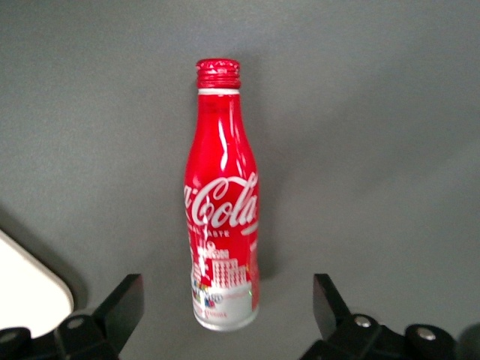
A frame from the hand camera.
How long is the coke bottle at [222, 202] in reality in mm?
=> 184mm
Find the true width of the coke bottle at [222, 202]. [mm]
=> 49mm
